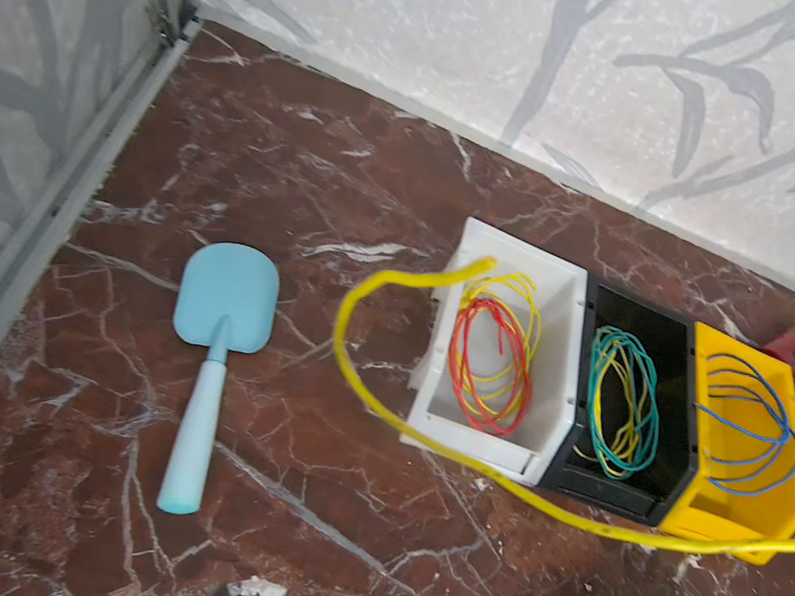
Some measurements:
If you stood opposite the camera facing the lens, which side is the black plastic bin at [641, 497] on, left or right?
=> Left.
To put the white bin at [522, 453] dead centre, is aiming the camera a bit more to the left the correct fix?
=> No.
